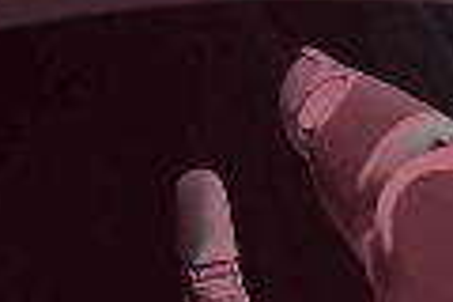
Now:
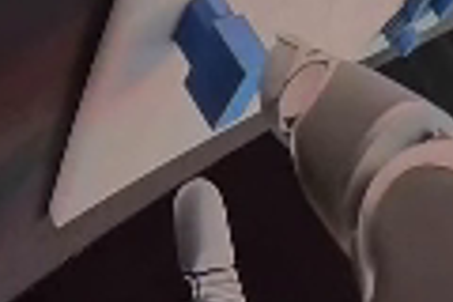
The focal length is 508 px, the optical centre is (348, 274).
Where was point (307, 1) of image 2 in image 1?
out of view
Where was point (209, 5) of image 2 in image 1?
out of view
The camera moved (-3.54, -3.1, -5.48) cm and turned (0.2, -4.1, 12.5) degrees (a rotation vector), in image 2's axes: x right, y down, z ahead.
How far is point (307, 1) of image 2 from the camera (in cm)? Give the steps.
Same point in image 1: out of view, so can't triangulate
Depth by eye ≈ 18.7 cm
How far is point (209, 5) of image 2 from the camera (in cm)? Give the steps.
Same point in image 1: out of view, so can't triangulate
Depth by eye ≈ 12.6 cm
